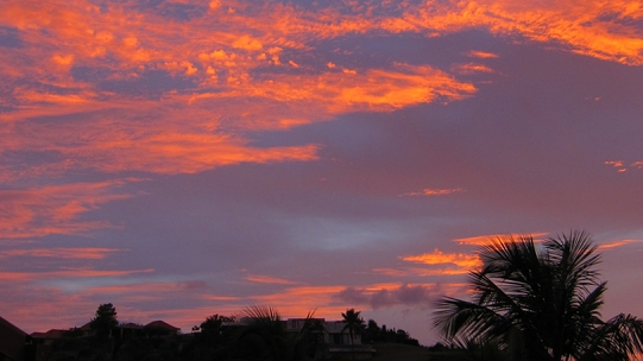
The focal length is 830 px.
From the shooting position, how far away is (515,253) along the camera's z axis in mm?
16287

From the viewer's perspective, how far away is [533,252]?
16.2 m

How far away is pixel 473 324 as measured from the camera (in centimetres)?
1660

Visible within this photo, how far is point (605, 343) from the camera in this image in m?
15.6

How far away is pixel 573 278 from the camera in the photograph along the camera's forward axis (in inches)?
623

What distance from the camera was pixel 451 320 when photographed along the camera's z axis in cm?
1668

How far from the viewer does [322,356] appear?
96.7 ft

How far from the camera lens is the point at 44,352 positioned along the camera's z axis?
22.5ft

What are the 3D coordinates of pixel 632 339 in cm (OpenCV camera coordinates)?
(567, 287, 1547)

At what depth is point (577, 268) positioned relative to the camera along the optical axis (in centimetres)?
1590
